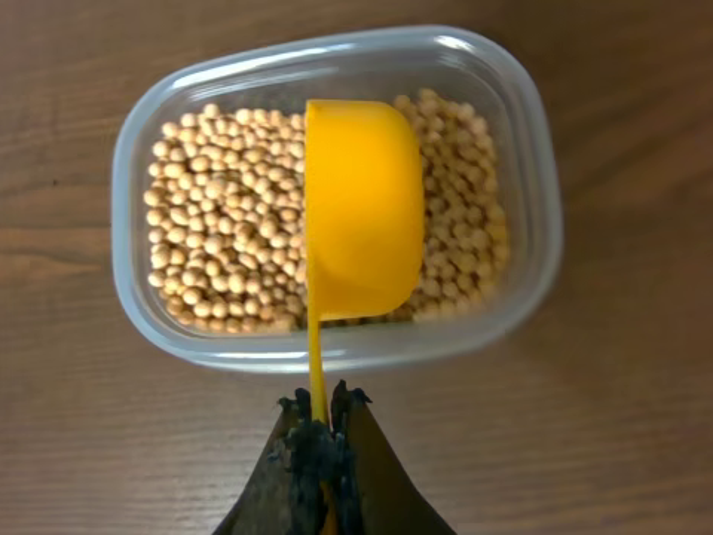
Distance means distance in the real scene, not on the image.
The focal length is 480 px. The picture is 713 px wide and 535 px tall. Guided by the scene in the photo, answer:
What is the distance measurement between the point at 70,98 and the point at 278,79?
159 millimetres

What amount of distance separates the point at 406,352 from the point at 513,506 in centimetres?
10.7

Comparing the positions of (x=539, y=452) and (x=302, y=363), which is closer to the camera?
(x=302, y=363)

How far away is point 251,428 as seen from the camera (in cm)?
23.1

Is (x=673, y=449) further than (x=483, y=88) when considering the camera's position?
Yes

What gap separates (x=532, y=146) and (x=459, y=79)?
0.138 ft

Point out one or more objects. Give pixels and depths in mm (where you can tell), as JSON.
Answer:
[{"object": "beans", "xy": [226, 223], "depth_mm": 187}, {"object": "clear tub", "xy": [523, 179]}, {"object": "bright yellow scoop", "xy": [360, 201]}]

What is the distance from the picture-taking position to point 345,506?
0.06 meters

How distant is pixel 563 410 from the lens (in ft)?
0.73

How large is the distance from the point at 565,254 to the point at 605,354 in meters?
0.05

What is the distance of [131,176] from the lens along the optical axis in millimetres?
179

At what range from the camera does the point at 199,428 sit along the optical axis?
233 millimetres

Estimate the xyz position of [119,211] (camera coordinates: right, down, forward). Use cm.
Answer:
(-9.0, -2.1, 17.5)

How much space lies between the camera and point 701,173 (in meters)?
0.23

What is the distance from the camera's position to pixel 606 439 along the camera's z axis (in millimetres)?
220

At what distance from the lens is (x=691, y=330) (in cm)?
22.4

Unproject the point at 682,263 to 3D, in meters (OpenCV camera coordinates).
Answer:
(0.145, -0.002, 0.229)

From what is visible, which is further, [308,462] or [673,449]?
[673,449]
